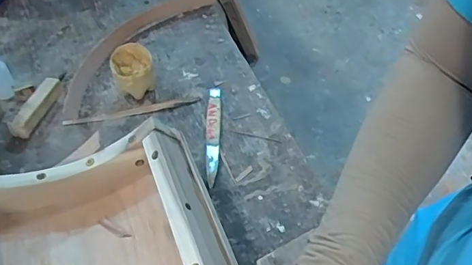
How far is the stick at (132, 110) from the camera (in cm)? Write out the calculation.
Endpoints: (62, 125), (200, 98)
Physical size ≈ 19.0 cm
Apparent size = sqrt((200 - 62)^2 + (125 - 98)^2) = 141 px
Focal length ≈ 440 px
Distance from the camera = focal length * physical size / apparent size = 440 * 19.0 / 141 = 59.3 cm
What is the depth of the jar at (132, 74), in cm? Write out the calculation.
Endpoints: (136, 42), (136, 100)
Physical size ≈ 7.9 cm
Apparent size = 100 - 42 = 58 px
Distance from the camera = focal length * physical size / apparent size = 440 * 7.9 / 58 = 59.9 cm
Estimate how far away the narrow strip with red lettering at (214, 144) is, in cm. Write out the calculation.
Endpoints: (214, 88), (211, 188)
Physical size ≈ 13.0 cm
Apparent size = sqrt((214 - 211)^2 + (188 - 88)^2) = 100 px
Distance from the camera = focal length * physical size / apparent size = 440 * 13.0 / 100 = 57.2 cm
